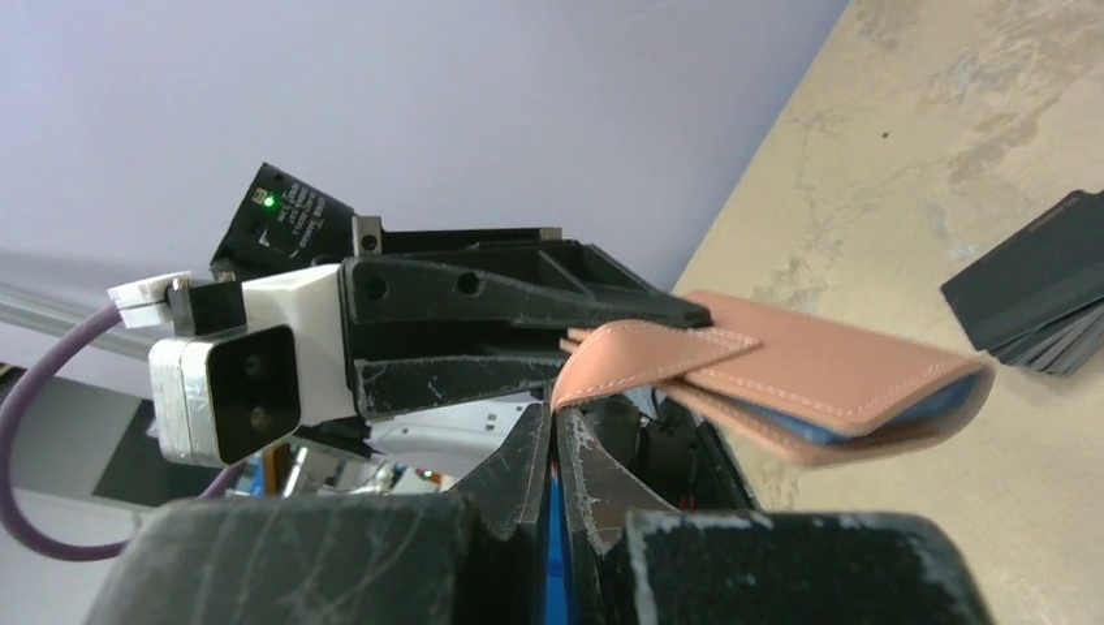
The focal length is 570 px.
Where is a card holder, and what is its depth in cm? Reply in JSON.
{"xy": [841, 393], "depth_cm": 12.3}
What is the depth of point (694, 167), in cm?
71.4
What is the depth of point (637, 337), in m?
0.156
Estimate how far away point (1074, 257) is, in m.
0.288
